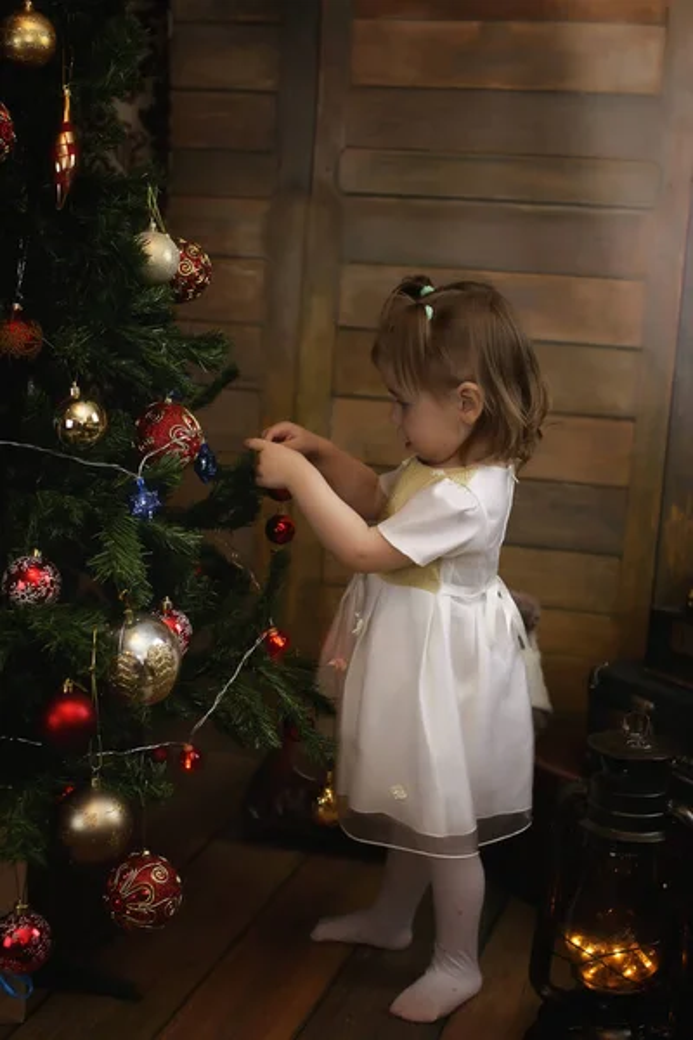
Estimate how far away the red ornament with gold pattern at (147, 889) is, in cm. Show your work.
Edges: (145, 849), (145, 929)
Real size ≈ 9.6 cm
Size in pixels = 929 − 849 = 80 px
Focal length ≈ 1250 px
Depth = focal length × real size ÷ size in pixels = 1250 × 9.6 ÷ 80 = 150.0 cm
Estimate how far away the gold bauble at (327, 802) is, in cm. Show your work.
Edges: (328, 772), (334, 825)
Real size ≈ 8.0 cm
Size in pixels = √((334 − 328)² + (825 − 772)²) = 53 px
Depth = focal length × real size ÷ size in pixels = 1250 × 8.0 ÷ 53 = 188.7 cm
